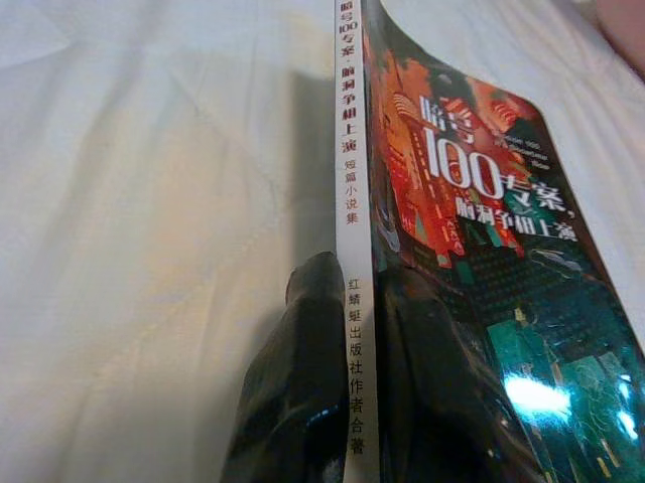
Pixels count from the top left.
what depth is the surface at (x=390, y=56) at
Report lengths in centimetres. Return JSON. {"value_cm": 17.8}
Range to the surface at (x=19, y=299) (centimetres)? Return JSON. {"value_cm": 10.3}
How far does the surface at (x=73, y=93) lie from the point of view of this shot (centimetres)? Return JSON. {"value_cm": 14.1}
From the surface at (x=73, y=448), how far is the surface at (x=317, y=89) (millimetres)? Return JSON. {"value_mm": 149}
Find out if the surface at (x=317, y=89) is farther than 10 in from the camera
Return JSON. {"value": false}
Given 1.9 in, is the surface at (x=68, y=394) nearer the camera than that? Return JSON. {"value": false}
